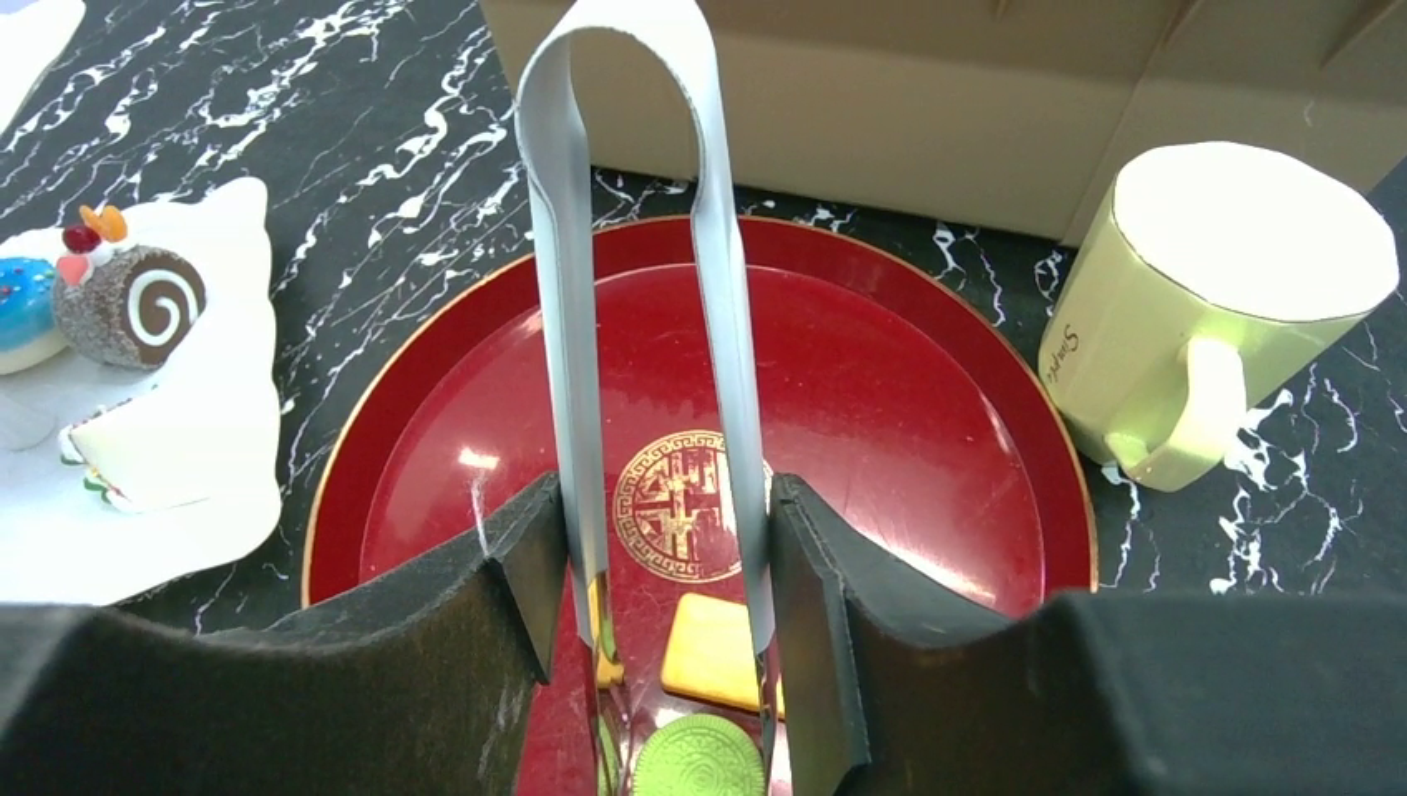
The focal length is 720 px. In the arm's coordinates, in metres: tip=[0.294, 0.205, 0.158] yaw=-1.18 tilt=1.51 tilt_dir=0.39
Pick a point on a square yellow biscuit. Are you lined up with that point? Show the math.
Square yellow biscuit: pixel (705, 672)
Spot straight below the gripper: (707, 671)
Gap right in the picture ≈ -0.001 m
Gap up in the picture ≈ -0.001 m
Picture right, in the arm's axes = (cos(yaw), sin(yaw)) = (cos(-1.18), sin(-1.18)) = (0.381, -0.925)
Picture up, in the arm's axes = (-sin(yaw), cos(yaw)) = (0.925, 0.381)
Move = gap right × picture right + gap up × picture up = -0.001 × (0.381, -0.925) + (-0.001) × (0.925, 0.381) = (-0.001, 0.001) m
New position = tip + move = (0.294, 0.205) + (-0.001, 0.001) = (0.293, 0.206) m
Length of the move = √((-0.001)² + 0.001²) = 0.001 m
Lined up (within 0.02 m)? 0.001 < 0.02, so yes
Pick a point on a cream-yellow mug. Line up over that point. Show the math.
Cream-yellow mug: pixel (1238, 252)
Spot straight below the gripper: (707, 671)
Gap right in the picture ≈ 0.175 m
Gap up in the picture ≈ 0.094 m
Picture right, in the arm's axes = (cos(yaw), sin(yaw)) = (cos(-1.18), sin(-1.18)) = (0.381, -0.925)
Picture up, in the arm's axes = (-sin(yaw), cos(yaw)) = (0.925, 0.381)
Move = gap right × picture right + gap up × picture up = 0.175 × (0.381, -0.925) + 0.094 × (0.925, 0.381) = (0.154, -0.126) m
New position = tip + move = (0.294, 0.205) + (0.154, -0.126) = (0.448, 0.079) m
Length of the move = √(0.154² + (-0.126)²) = 0.199 m
Lined up before the move (within 0.02 m)? 0.199 ≥ 0.02, so no
